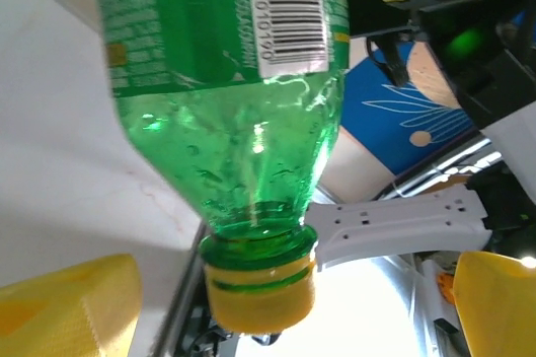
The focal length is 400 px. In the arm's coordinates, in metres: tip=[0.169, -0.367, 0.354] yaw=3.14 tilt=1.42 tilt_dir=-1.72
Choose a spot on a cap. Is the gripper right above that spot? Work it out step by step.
Cap: pixel (245, 307)
Going straight down, the gripper lands at: (297, 273)
Offset right in the image ≈ -0.005 m
Offset up in the image ≈ -0.006 m
Image right, in the arm's axes = (cos(yaw), sin(yaw)) = (cos(3.14), sin(3.14)) = (-1.000, 0.002)
Image up, in the arm's axes = (-sin(yaw), cos(yaw)) = (-0.002, -1.000)
Move = offset right * image right + offset up * image up = -0.005 * (-1.000, 0.002) + (-0.006) * (-0.002, -1.000) = (0.005, 0.006) m
Goal = tip + move = (0.169, -0.367) + (0.005, 0.006) = (0.174, -0.361) m
Distance to move = sqrt(0.005^2 + 0.006^2) = 0.008 m
Lined up (within 0.02 m)? 0.008 < 0.02, so yes
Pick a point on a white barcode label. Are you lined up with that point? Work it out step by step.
White barcode label: pixel (291, 28)
Going straight down, the gripper lands at: (297, 273)
Offset right in the image ≈ -0.036 m
Offset up in the image ≈ 0.021 m
Image right, in the arm's axes = (cos(yaw), sin(yaw)) = (cos(3.14), sin(3.14)) = (-1.000, 0.002)
Image up, in the arm's axes = (-sin(yaw), cos(yaw)) = (-0.002, -1.000)
Move = offset right * image right + offset up * image up = -0.036 * (-1.000, 0.002) + 0.021 * (-0.002, -1.000) = (0.036, -0.021) m
Goal = tip + move = (0.169, -0.367) + (0.036, -0.021) = (0.205, -0.388) m
Distance to move = sqrt(0.036^2 + (-0.021)^2) = 0.042 m
Lined up (within 0.02 m)? 0.042 >= 0.02, so no
